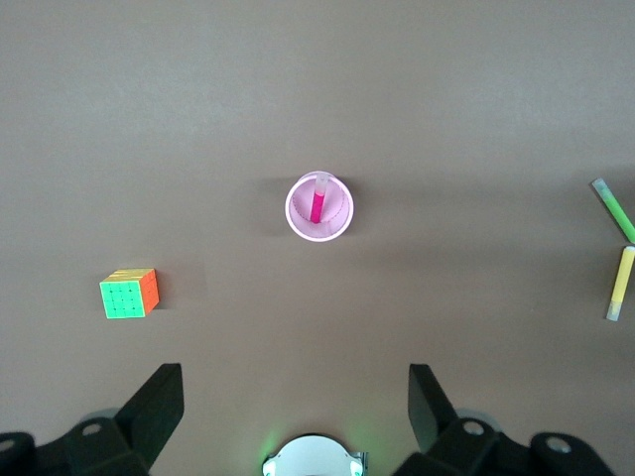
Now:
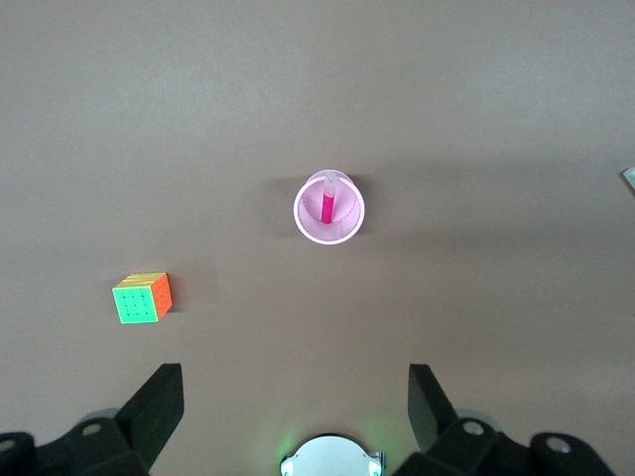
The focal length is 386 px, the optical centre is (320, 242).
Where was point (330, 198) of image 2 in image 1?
[321, 197]
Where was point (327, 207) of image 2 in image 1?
[317, 206]
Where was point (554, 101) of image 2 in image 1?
[530, 114]
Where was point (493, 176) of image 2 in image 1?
[474, 182]
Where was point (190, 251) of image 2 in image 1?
[180, 247]
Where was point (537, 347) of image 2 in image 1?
[513, 348]
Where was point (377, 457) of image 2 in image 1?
[359, 457]
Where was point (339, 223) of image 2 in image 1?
[328, 223]
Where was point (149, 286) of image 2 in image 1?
[137, 280]
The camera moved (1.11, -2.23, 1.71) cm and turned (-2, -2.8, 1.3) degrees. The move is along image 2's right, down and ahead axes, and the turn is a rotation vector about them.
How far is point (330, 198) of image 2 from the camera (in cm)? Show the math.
Match in image 1: (321, 197)
Lens distortion: small
Corrected for the turn = (321, 197) rotated by (2, 2.8, -1.3) degrees = (339, 183)
Shift in y = 183 - 198 = -15 px
Pixels from centre = 183 - 242 = -59 px
Depth = (focal length * move down - pixels from centre * move ahead) / shift = (386 * (-2.23) - (-59) * 1.71) / (-15) = (-860.78 - (-100.89)) / (-15) = -759.89 / (-15) = 50.7 cm
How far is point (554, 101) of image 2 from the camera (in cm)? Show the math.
Match in image 1: (530, 114)
Lens distortion: small
Corrected for the turn = (530, 114) rotated by (2, 2.8, -1.3) degrees = (555, 90)
Shift in y = 90 - 101 = -11 px
Pixels from centre = 90 - 242 = -152 px
Depth = (focal length * move down - pixels from centre * move ahead) / shift = (386 * (-2.23) - (-152) * 1.71) / (-11) = (-860.78 - (-259.92)) / (-11) = -600.86 / (-11) = 54.6 cm
